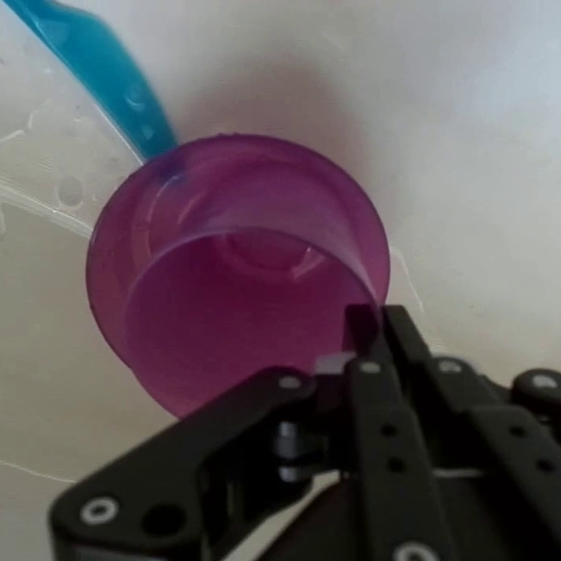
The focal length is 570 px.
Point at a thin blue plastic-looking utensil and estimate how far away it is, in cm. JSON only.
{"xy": [75, 36], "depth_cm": 22.7}
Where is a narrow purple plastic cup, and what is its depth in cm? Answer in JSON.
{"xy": [238, 248], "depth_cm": 26.4}
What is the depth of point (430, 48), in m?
0.234
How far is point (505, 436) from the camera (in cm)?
9.6
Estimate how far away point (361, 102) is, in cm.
24.3
